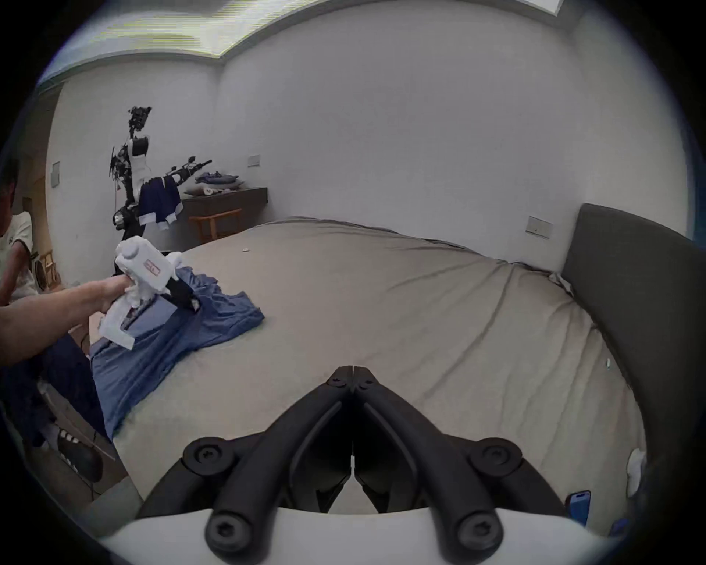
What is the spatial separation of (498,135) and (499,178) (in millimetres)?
259

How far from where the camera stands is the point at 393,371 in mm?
374

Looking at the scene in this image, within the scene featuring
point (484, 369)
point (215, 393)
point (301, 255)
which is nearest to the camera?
point (215, 393)

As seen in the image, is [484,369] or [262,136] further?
[262,136]

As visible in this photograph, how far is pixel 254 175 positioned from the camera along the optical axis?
63.21 inches

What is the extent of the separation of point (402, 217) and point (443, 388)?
3.635 feet

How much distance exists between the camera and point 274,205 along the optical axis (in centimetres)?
164.9

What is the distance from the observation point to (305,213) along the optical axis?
1.550 metres

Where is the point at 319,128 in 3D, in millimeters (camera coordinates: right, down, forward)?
(-236, -1092, 1203)

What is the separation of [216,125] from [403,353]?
107.70 inches

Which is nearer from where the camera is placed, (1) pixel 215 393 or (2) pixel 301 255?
(1) pixel 215 393

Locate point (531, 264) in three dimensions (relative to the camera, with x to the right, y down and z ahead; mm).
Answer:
(1096, -113, 976)

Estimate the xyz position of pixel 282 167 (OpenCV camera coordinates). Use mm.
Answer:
(-566, -927, 1463)

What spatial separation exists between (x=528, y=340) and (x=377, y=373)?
45.2 cm

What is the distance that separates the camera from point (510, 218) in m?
0.948

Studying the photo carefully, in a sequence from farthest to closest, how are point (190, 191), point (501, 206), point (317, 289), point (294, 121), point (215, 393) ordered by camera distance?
point (190, 191)
point (294, 121)
point (501, 206)
point (317, 289)
point (215, 393)

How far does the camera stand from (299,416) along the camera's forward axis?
0.220 ft

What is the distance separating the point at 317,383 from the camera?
34.2 cm

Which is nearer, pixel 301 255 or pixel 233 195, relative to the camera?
pixel 301 255

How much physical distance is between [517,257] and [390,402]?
137.1 centimetres

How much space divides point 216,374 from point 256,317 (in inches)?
6.76

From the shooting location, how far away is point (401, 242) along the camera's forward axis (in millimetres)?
1117

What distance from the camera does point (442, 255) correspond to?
0.997 m
